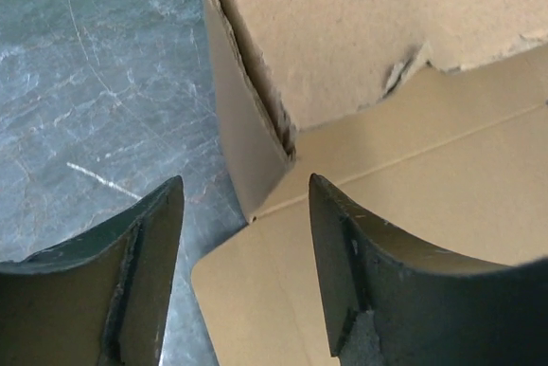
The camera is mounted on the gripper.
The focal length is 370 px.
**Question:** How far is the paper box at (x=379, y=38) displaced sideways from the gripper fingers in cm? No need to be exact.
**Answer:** right: 3

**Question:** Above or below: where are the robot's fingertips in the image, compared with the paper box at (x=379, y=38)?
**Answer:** below

